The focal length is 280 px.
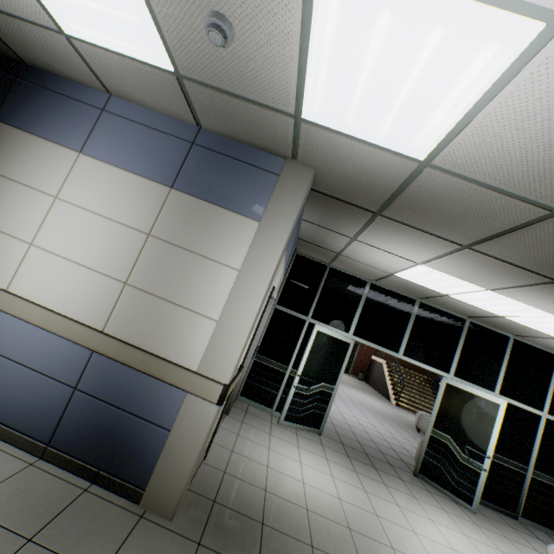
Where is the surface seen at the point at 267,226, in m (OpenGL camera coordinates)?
(-0.09, 0.47, -2.59)

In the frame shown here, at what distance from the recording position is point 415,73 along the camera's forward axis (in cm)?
144

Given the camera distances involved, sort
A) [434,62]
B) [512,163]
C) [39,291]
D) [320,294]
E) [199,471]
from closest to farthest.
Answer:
[434,62] → [512,163] → [39,291] → [199,471] → [320,294]

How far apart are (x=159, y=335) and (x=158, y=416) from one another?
689 mm

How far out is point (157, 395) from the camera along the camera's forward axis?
2.41m

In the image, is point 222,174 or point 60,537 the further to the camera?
point 222,174

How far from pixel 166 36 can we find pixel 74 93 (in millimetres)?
1682

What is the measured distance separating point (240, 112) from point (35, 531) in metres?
3.29

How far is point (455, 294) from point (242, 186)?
4050mm

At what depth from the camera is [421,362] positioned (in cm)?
565

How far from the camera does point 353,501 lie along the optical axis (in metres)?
3.61

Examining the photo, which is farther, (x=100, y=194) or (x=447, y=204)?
(x=100, y=194)

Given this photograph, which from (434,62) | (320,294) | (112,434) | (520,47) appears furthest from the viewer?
(320,294)

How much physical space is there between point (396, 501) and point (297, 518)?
208 centimetres

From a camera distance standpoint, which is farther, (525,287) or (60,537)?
(525,287)

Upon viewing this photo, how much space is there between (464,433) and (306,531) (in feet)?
13.1

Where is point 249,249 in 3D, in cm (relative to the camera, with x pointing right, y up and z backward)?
(-25, 25, -256)

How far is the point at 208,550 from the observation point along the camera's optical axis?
6.98 ft

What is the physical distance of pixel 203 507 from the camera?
253 cm

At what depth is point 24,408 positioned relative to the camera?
2.41 m

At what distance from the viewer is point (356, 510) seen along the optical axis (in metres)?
3.44

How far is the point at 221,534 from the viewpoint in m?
2.32

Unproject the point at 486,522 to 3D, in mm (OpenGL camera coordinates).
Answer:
(3461, -4063, -4586)
